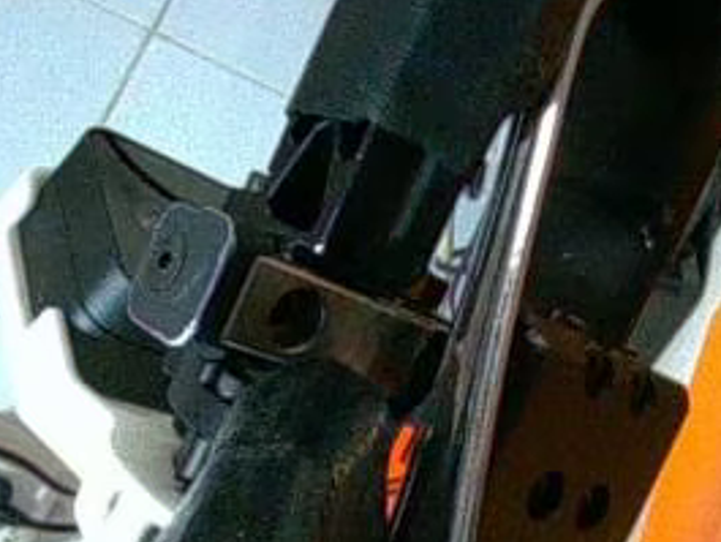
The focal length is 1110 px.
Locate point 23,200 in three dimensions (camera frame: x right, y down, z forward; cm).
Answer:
(-5.7, -1.2, 19.2)

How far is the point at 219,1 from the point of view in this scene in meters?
0.80

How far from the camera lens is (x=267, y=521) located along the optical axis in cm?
7.2

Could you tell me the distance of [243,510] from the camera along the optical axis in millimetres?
73

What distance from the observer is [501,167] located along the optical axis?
11.7cm

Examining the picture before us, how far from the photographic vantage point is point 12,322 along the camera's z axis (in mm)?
179

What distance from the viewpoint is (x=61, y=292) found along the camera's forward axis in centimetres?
17.4

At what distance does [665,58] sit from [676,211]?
0.070 ft

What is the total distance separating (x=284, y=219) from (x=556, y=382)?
36mm

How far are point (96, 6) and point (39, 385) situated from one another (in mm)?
677

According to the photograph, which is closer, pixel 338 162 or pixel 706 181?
pixel 338 162

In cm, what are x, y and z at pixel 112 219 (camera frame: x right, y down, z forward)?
(-3.8, -0.8, 17.5)

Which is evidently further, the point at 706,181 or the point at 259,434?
the point at 706,181

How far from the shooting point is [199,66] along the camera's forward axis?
0.79 meters

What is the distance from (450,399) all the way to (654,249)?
5.6cm

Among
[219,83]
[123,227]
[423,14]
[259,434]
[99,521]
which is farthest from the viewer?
[219,83]

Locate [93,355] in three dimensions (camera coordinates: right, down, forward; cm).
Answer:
(-3.9, 1.3, 16.4)

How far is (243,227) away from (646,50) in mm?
68

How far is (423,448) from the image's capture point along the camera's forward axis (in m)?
0.10

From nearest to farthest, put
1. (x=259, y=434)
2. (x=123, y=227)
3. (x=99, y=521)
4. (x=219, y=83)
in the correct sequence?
(x=259, y=434), (x=99, y=521), (x=123, y=227), (x=219, y=83)

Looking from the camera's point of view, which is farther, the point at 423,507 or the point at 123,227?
the point at 123,227

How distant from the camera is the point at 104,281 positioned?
0.551 feet

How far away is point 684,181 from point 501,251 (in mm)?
48
